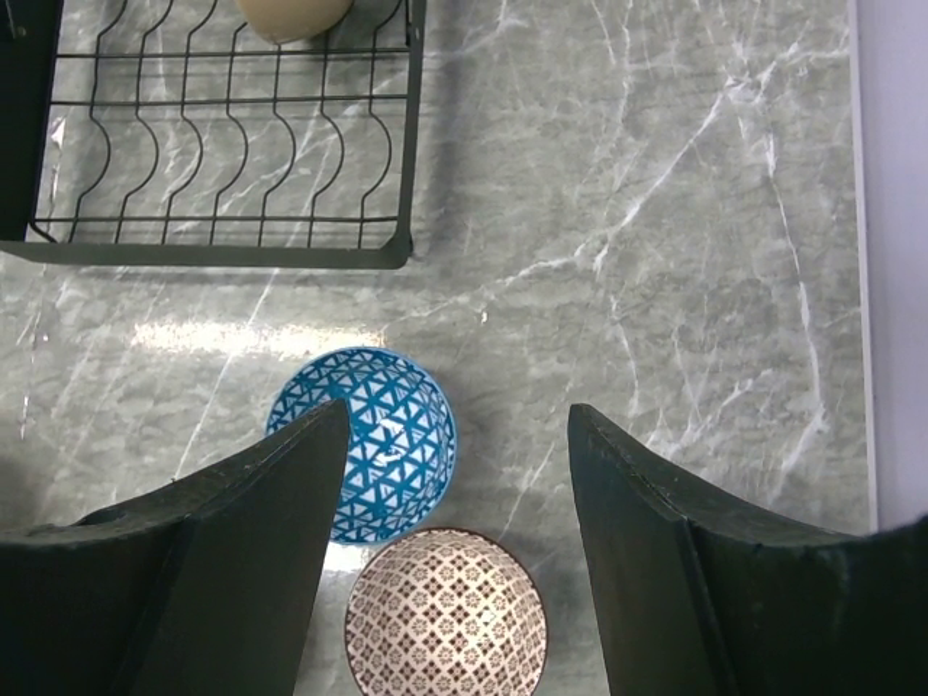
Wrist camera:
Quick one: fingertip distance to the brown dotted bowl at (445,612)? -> 24 cm.
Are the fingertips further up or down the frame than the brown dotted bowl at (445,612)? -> Up.
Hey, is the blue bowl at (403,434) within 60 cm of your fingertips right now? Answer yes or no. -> Yes.
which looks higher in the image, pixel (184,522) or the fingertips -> The fingertips.
